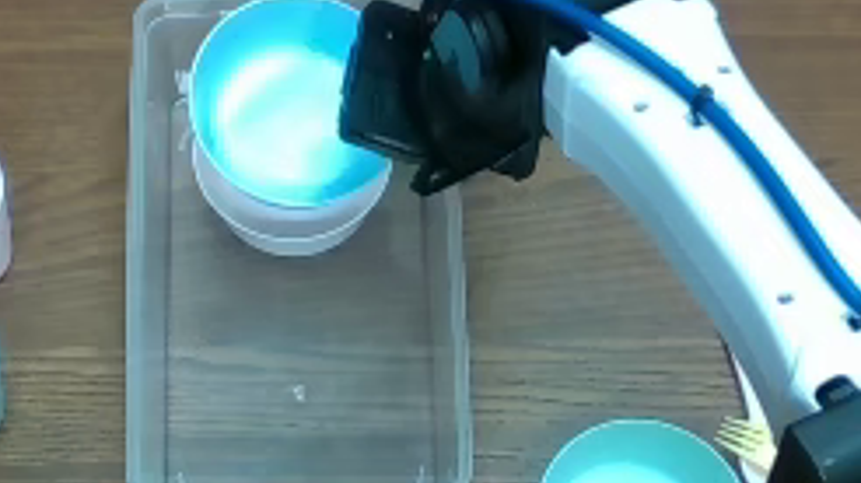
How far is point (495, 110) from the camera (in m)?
0.712
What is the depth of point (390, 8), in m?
0.779
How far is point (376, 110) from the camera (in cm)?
77.4
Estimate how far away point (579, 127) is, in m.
0.603
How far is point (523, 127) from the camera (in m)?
0.794
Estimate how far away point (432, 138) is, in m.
0.778
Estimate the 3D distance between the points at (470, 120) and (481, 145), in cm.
5.0
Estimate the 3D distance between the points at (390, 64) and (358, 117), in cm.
3.1
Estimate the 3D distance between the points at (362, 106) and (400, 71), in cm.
2.7
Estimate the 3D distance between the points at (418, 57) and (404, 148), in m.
0.049
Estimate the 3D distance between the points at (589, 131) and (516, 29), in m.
0.049
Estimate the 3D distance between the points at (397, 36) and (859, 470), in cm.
37.1
